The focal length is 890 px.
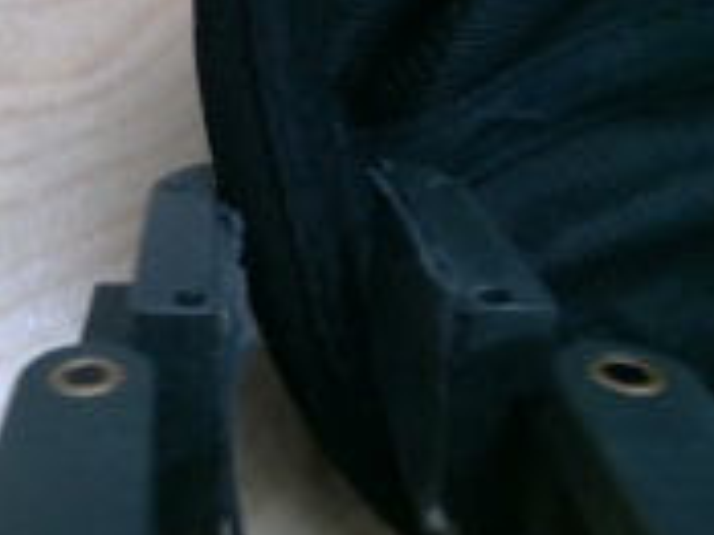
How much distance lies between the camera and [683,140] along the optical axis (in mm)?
139

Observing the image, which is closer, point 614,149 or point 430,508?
point 430,508

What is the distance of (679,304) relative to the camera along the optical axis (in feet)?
0.430

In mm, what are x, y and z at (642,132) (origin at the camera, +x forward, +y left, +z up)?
(138, -41, 20)

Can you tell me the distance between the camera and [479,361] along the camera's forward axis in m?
0.077

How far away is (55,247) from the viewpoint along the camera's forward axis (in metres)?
0.117

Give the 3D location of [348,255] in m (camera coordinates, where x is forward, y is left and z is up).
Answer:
(0.096, 0.001, 0.001)

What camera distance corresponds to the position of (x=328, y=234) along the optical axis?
9.3cm

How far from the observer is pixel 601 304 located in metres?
0.125

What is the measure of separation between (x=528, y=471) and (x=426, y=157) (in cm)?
5.6

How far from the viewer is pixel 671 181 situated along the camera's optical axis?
0.441 feet

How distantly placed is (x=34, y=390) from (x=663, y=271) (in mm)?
94

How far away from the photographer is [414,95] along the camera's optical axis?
124 mm

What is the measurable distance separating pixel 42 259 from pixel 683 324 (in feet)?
0.286

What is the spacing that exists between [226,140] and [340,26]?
0.123 ft

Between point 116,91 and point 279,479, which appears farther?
point 116,91

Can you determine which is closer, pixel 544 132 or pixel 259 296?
pixel 259 296

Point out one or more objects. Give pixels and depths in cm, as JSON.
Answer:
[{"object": "hat", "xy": [650, 6], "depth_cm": 13.6}]
